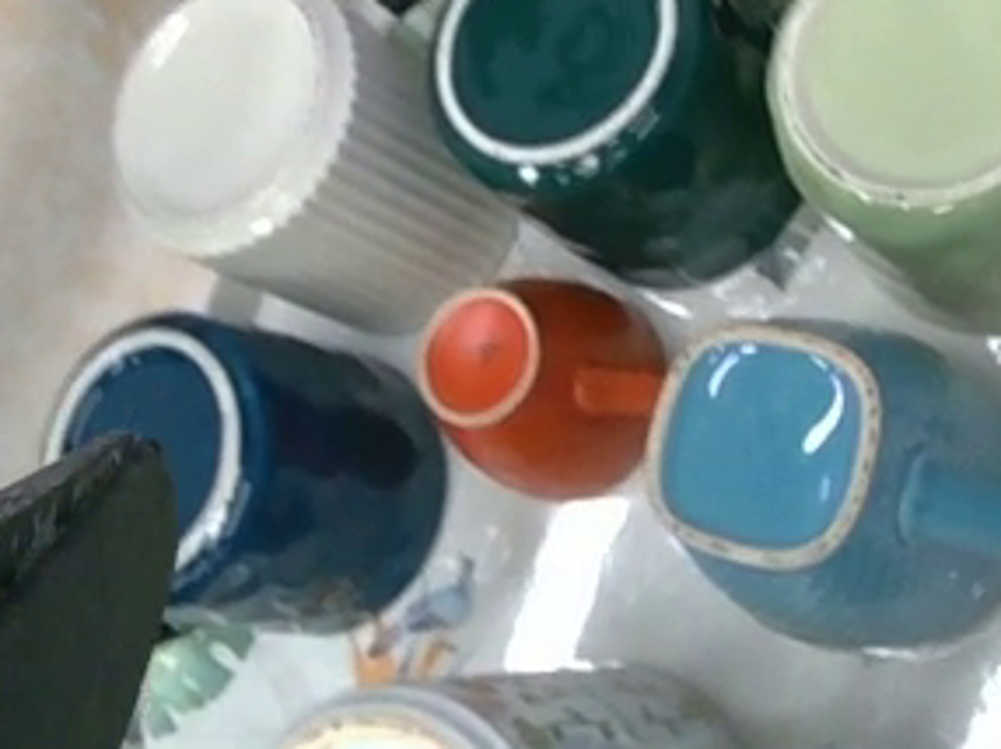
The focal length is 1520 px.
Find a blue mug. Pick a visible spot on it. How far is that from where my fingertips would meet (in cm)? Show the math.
Where the fingertips would meet: pixel (615, 461), depth ≈ 14.9 cm
Blue mug: pixel (288, 425), depth ≈ 40.8 cm
Forward = object depth − fingertip depth = 40.8 − 14.9 = 25.9 cm
Right of the fingertips ≈ -9.5 cm
Down from the fingertips ≈ 2.6 cm
Distance = √(forward² + right² + down²) = √(25.9² + (-9.5)² + 2.6²) = 27.7 cm
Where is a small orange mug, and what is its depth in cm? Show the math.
Pixel: (537, 355)
Edges: (506, 484), (566, 283)
Span in the image = √((566 − 506)² + (484 − 283)²) = 210 px
Physical span ≈ 5.8 cm
Depth = focal length × physical span ÷ span in the image = 1520 × 5.8 ÷ 210 = 42.0 cm
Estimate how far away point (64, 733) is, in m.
0.121
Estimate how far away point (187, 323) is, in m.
0.416
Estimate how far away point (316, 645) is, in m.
0.471
